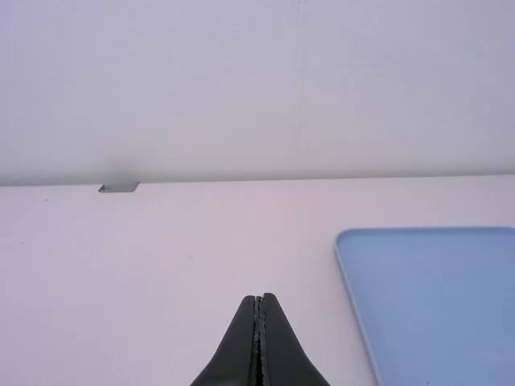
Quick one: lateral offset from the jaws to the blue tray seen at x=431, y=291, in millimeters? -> 192 mm to the right, approximately.
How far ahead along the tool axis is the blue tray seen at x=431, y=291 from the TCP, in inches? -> I'd say 7.8 in.
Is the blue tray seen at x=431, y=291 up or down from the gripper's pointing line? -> The gripper should go down.
